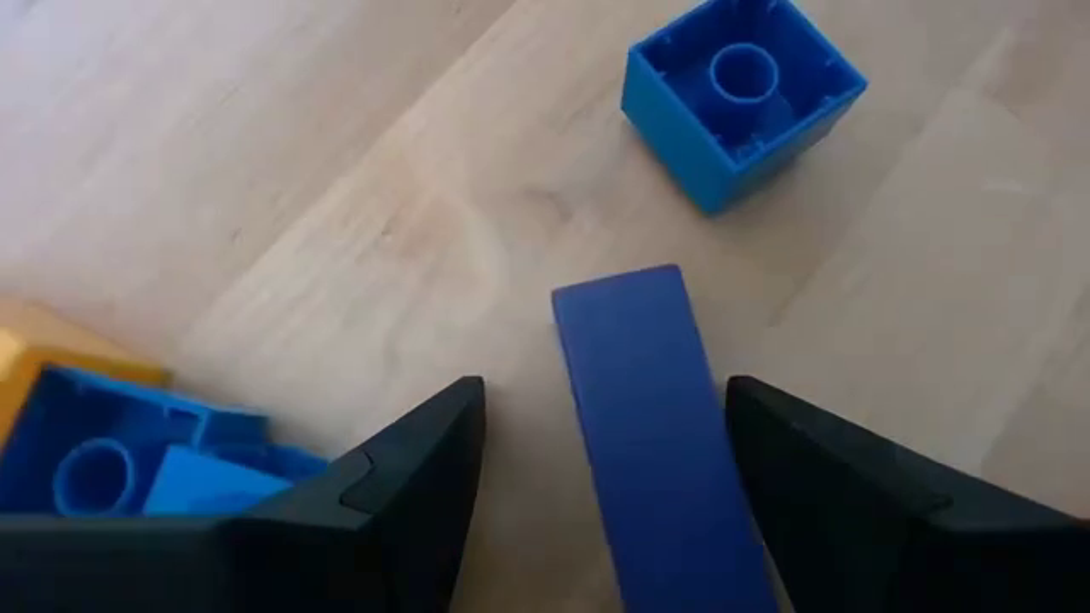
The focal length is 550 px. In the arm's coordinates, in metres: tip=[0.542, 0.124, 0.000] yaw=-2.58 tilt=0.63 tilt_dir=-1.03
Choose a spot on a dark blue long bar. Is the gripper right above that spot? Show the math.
Dark blue long bar: pixel (656, 443)
Going straight down, the gripper lands at: (600, 408)
Offset right in the picture ≈ 0.008 m
Offset up in the picture ≈ -0.008 m
Picture right, in the arm's axes = (cos(yaw), sin(yaw)) = (cos(-2.58), sin(-2.58)) = (-0.846, -0.533)
Picture up, in the arm's axes = (-sin(yaw), cos(yaw)) = (0.533, -0.846)
Move = offset right × picture right + offset up × picture up = 0.008 × (-0.846, -0.533) + (-0.008) × (0.533, -0.846) = (-0.011, 0.003) m
Goal = tip + move = (0.542, 0.124) + (-0.011, 0.003) = (0.531, 0.127) m
Length of the move = √((-0.011)² + 0.003²) = 0.011 m
Lined up (within 0.02 m)? 0.011 < 0.02, so yes
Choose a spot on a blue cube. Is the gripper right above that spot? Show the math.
Blue cube: pixel (741, 94)
Going straight down, the gripper lands at: (600, 408)
Offset right in the picture ≈ 0.027 m
Offset up in the picture ≈ 0.058 m
Picture right, in the arm's axes = (cos(yaw), sin(yaw)) = (cos(-2.58), sin(-2.58)) = (-0.846, -0.533)
Picture up, in the arm's axes = (-sin(yaw), cos(yaw)) = (0.533, -0.846)
Move = offset right × picture right + offset up × picture up = 0.027 × (-0.846, -0.533) + 0.058 × (0.533, -0.846) = (0.008, -0.063) m
Goal = tip + move = (0.542, 0.124) + (0.008, -0.063) = (0.550, 0.061) m
Length of the move = √(0.008² + (-0.063)²) = 0.064 m
Lined up (within 0.02 m)? 0.064 ≥ 0.02, so no
